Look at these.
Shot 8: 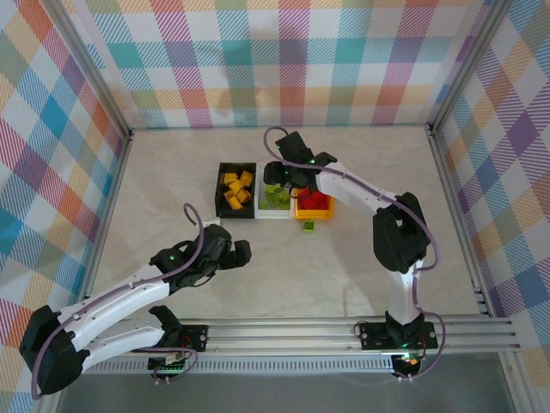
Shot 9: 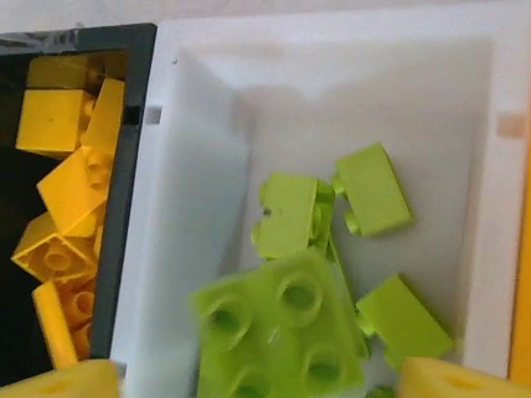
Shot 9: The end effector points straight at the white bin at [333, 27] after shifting 24 mm right and 54 mm up.
